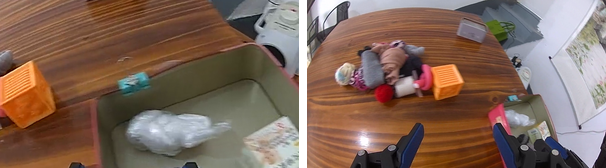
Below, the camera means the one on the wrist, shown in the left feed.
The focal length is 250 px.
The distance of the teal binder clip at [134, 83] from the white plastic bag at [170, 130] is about 2 inches.
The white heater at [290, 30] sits 17 inches from the camera.
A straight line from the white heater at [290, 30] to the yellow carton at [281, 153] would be 15 inches long.
